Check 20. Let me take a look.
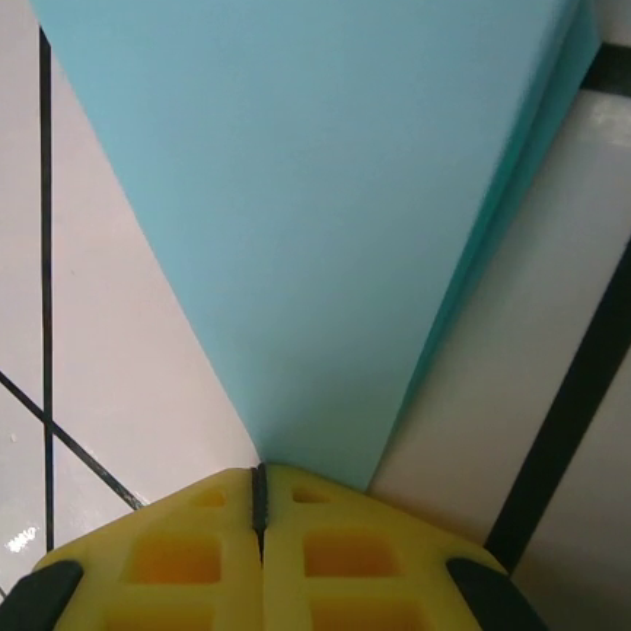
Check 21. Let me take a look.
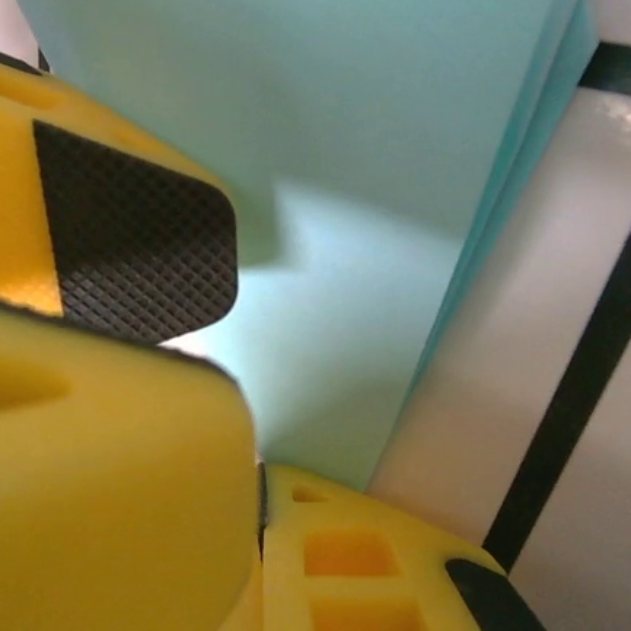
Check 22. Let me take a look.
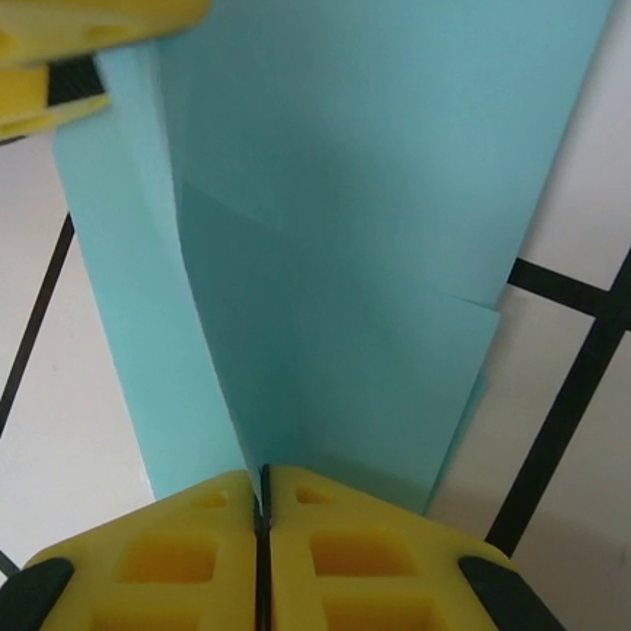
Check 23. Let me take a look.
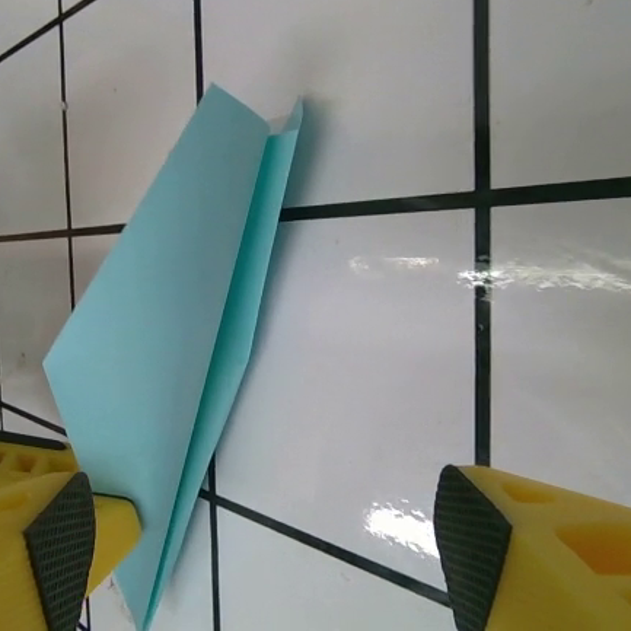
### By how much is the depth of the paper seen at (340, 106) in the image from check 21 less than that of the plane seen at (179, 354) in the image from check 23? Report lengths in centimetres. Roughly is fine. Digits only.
11

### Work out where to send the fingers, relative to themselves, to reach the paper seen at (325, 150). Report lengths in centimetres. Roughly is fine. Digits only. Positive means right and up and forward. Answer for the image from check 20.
(+1, +6, +0)

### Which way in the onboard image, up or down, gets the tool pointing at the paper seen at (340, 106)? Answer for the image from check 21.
up

